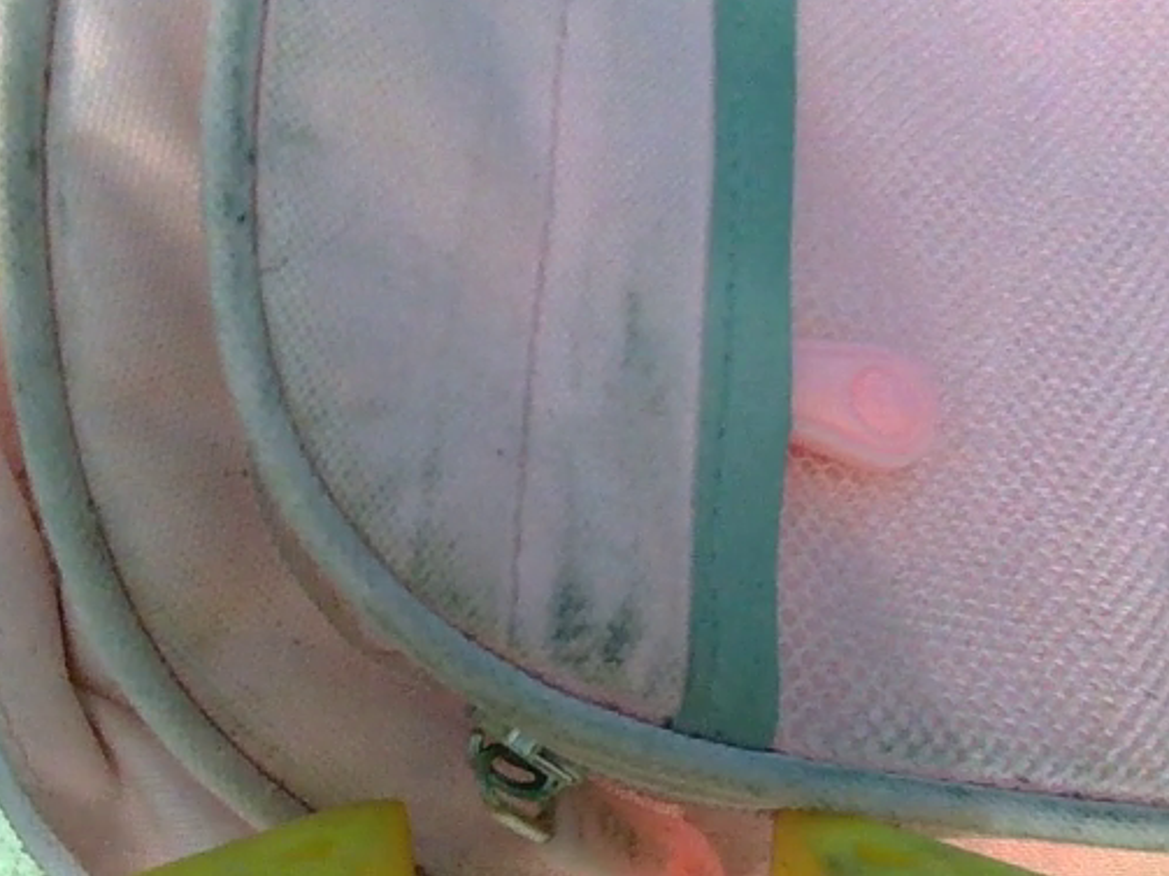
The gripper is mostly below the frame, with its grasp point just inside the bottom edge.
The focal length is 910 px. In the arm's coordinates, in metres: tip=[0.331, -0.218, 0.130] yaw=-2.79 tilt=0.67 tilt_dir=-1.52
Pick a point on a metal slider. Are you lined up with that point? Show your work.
Metal slider: at (514, 770)
Going straight down, the gripper lands at: (582, 846)
Error right in the image ≈ -0.008 m
Error up in the image ≈ 0.008 m
Image right, in the arm's axes = (cos(yaw), sin(yaw)) = (cos(-2.79), sin(-2.79)) = (-0.939, -0.344)
Image up, in the arm's axes = (-sin(yaw), cos(yaw)) = (0.344, -0.939)
Move = error right · image right + error up · image up = -0.008 · (-0.939, -0.344) + 0.008 · (0.344, -0.939) = (0.010, -0.005) m
New position = tip + move = (0.331, -0.218) + (0.010, -0.005) = (0.341, -0.223) m
Distance to move = √(0.010² + (-0.005)²) = 0.011 m
Lined up (within 0.02 m)? 0.011 < 0.02, so yes
